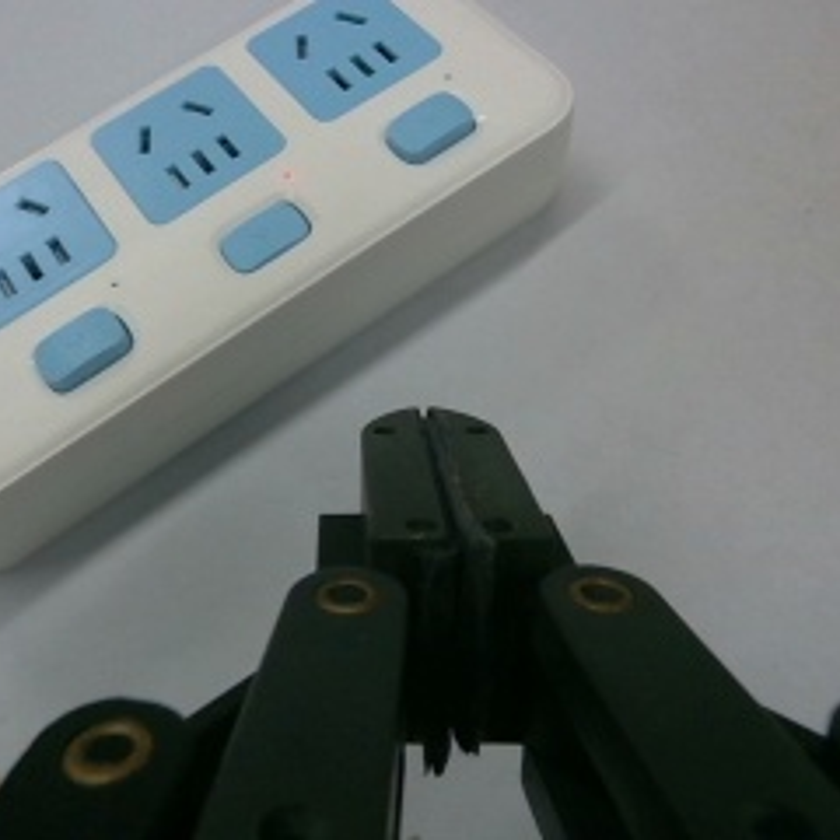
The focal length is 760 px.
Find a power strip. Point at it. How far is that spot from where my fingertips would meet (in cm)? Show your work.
Where the fingertips would meet: pixel (429, 471), depth ≈ 11.4 cm
Power strip: pixel (47, 337), depth ≈ 14.7 cm
Forward = object depth - fingertip depth = 14.7 - 11.4 = 3.3 cm
Right of the fingertips ≈ -7.1 cm
Down from the fingertips ≈ -2.4 cm
Straight-line distance = √(forward² + right² + down²) = √(3.3² + (-7.1)² + (-2.4)²) = 8.2 cm
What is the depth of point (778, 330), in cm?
16.7
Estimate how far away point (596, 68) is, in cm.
20.3
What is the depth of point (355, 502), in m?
0.16
